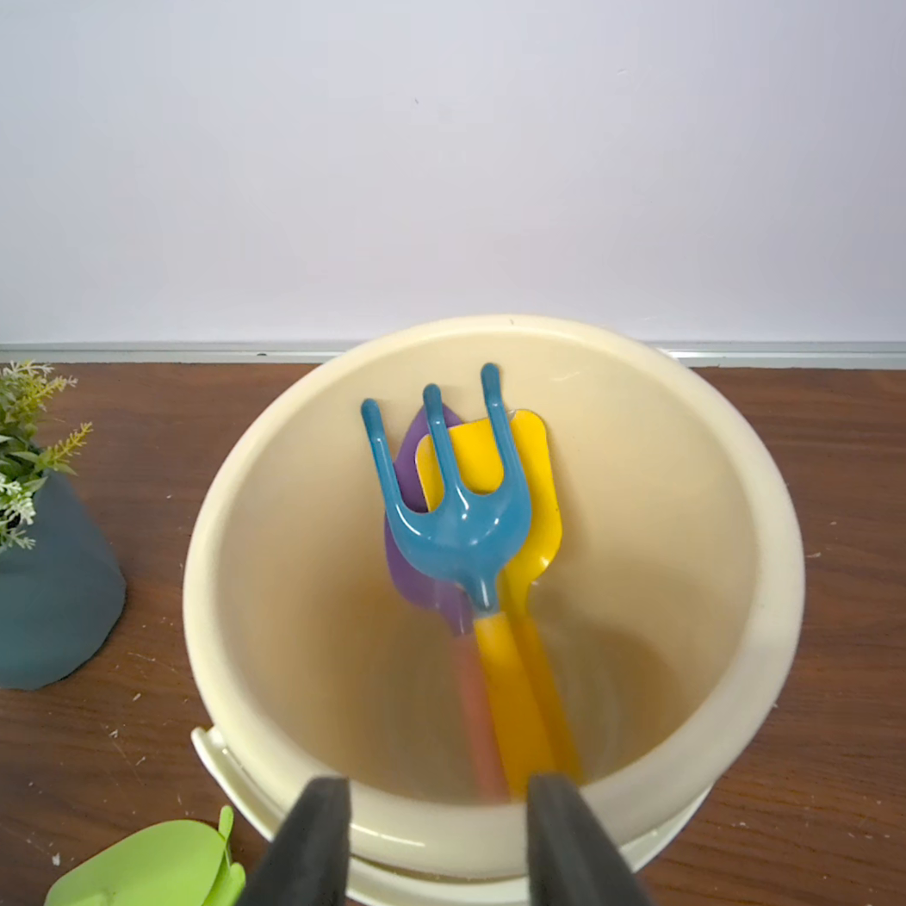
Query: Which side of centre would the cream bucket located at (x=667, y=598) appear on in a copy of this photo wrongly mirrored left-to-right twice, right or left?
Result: right
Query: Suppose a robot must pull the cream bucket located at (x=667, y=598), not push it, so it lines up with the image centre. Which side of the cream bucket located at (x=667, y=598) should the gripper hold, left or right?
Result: left
